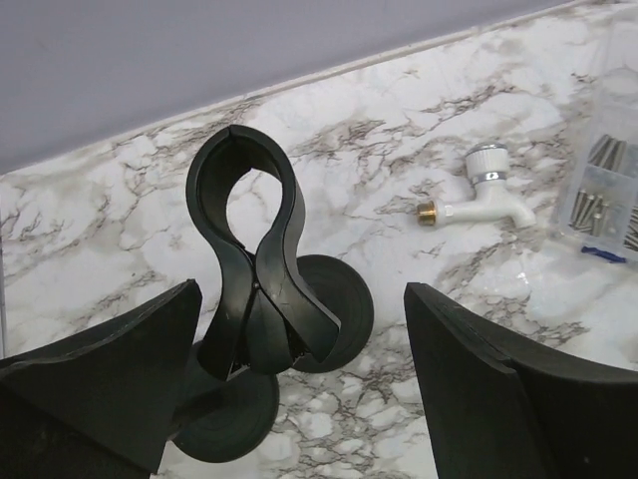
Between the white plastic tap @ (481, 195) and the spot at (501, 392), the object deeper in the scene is the white plastic tap @ (481, 195).
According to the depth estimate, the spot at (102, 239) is 412 mm from the camera.
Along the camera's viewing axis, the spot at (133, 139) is 438 mm out.
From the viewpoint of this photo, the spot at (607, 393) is 46 mm away.
